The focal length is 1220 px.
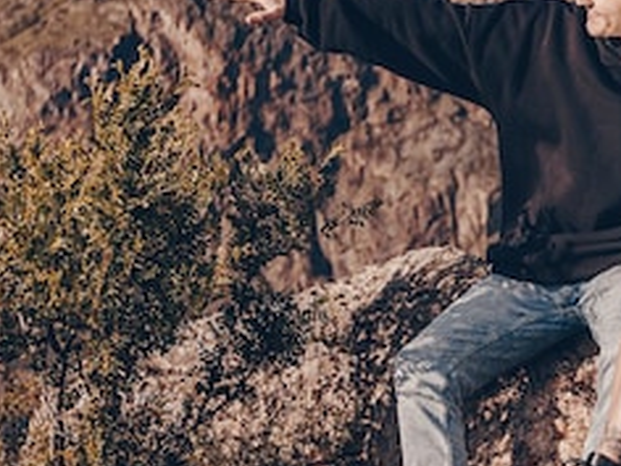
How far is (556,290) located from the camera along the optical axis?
6572 mm

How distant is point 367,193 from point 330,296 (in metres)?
60.2

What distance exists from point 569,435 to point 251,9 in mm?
3108

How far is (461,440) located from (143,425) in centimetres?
246

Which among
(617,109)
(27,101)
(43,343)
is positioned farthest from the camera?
(27,101)

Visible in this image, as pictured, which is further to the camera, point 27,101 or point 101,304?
point 27,101

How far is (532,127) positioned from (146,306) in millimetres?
2487

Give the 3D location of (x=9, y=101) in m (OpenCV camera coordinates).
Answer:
(-16.70, -7.49, 72.03)

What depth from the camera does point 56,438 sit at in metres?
7.37

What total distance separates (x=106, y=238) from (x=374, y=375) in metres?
2.03

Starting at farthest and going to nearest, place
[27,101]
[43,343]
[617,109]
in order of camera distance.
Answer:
[27,101], [43,343], [617,109]

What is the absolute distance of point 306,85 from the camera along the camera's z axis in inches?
2875

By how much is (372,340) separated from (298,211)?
996 mm

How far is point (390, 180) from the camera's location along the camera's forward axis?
70.1 metres

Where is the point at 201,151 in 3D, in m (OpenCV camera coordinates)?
(-0.70, -0.54, 8.14)

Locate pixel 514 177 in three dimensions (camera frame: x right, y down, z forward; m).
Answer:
(1.15, -0.31, 6.80)

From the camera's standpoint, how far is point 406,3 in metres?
6.87

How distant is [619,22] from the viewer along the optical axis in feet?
20.6

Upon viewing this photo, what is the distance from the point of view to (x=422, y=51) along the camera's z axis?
6902 mm

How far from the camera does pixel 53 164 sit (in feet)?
23.4

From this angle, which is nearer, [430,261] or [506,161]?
[506,161]

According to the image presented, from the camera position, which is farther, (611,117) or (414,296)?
(414,296)

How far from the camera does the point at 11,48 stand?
7382cm
